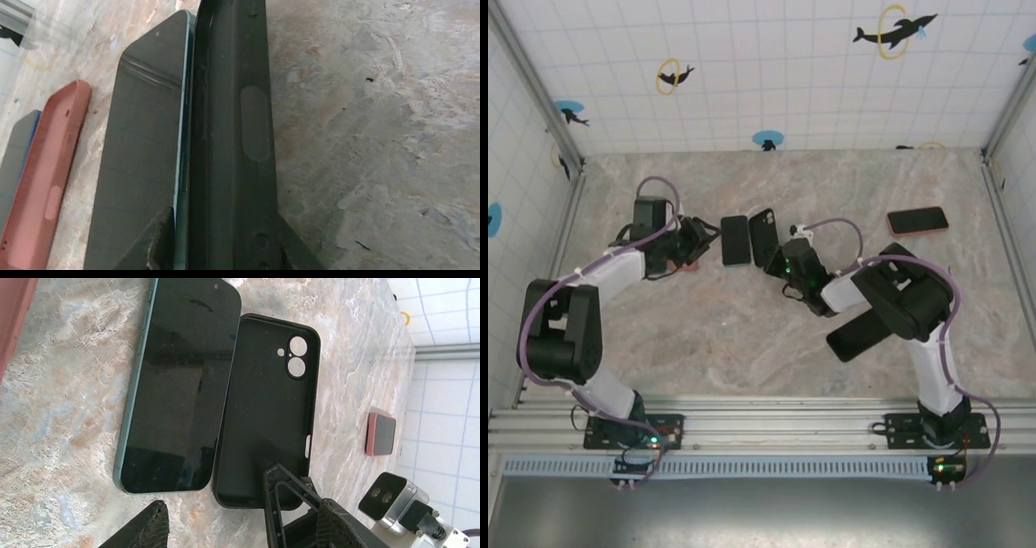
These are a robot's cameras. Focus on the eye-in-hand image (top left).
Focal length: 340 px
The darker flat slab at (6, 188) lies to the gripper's left.
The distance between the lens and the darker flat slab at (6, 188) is 29.8 cm.
